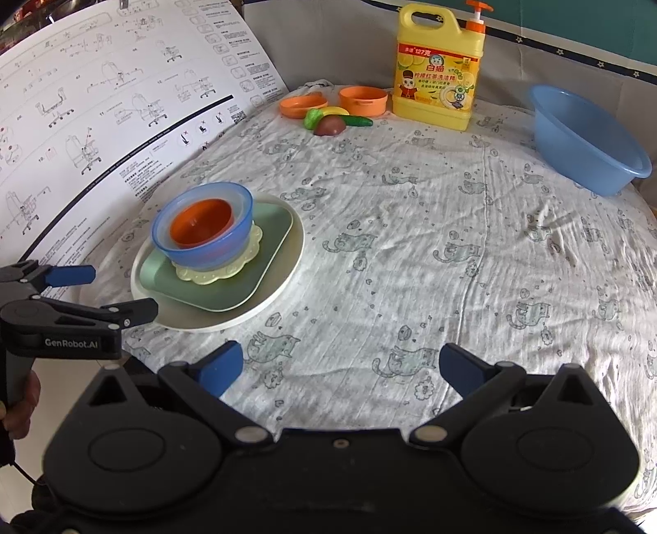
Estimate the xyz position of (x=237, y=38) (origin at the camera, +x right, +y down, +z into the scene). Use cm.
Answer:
(-26.3, -59.4, 58.1)

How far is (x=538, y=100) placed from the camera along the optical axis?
41.3 cm

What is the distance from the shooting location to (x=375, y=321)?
249 mm

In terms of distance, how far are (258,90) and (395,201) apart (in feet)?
1.72

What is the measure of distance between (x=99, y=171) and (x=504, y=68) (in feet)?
2.62

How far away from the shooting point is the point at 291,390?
208 mm

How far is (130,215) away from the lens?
0.40 metres

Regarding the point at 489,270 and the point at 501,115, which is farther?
the point at 501,115

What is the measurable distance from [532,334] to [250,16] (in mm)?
937

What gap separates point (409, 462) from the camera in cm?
4.8

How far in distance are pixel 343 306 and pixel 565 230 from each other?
0.31 m

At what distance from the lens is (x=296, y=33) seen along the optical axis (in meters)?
0.60

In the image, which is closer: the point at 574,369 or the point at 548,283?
the point at 574,369

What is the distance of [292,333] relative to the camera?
241mm

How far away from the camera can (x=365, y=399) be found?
0.20 metres

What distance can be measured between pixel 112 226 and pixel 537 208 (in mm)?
628

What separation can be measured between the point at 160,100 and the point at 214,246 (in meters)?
0.43

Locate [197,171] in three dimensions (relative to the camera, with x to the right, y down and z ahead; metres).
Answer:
(-0.221, -0.153, 0.418)

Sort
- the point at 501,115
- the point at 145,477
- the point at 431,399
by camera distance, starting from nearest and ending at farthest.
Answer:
the point at 145,477 < the point at 431,399 < the point at 501,115

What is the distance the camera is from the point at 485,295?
26.1 centimetres

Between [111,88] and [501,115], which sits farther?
[501,115]

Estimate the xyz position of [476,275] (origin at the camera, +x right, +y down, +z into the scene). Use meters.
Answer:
(0.133, 0.005, 0.278)

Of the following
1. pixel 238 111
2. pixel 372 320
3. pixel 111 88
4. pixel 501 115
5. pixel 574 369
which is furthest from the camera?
pixel 238 111
